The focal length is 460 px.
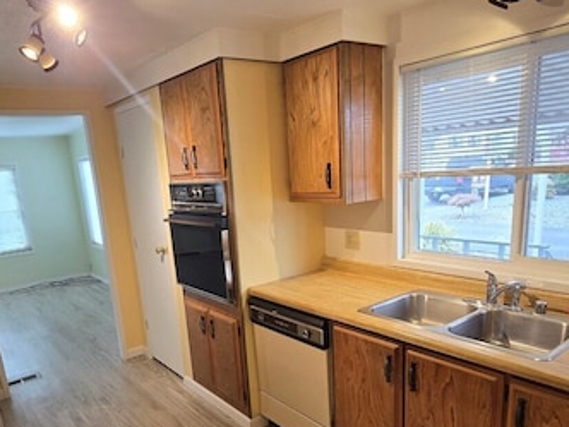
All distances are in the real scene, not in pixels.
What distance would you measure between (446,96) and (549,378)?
148 cm

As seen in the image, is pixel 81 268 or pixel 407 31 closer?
pixel 407 31

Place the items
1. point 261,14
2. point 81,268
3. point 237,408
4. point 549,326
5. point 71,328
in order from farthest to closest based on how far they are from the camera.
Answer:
point 81,268, point 71,328, point 237,408, point 261,14, point 549,326

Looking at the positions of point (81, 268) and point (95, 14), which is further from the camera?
point (81, 268)

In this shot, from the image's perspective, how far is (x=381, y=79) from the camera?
2.60 m

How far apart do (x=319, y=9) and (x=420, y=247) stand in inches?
51.7

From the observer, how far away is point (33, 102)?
11.3ft

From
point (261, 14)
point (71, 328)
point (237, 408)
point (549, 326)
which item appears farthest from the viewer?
point (71, 328)

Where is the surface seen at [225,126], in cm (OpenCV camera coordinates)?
(-33, -45, 256)

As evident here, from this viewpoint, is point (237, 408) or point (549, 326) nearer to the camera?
point (549, 326)

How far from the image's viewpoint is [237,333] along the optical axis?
2680 millimetres

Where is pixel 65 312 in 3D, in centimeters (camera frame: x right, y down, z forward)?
(-270, 123, 537)

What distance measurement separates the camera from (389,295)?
93.9 inches

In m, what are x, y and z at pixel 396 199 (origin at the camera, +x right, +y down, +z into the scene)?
(0.61, -0.05, 2.61)

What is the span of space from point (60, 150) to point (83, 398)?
197 inches

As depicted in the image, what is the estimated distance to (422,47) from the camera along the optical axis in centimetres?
244

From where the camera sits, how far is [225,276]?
2.65 metres

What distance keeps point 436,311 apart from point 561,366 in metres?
0.85

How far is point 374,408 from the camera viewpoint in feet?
6.57

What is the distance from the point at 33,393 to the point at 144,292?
116 cm

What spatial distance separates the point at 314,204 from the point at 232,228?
63 cm

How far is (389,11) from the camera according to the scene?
8.19 feet

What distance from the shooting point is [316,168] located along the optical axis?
8.45 ft
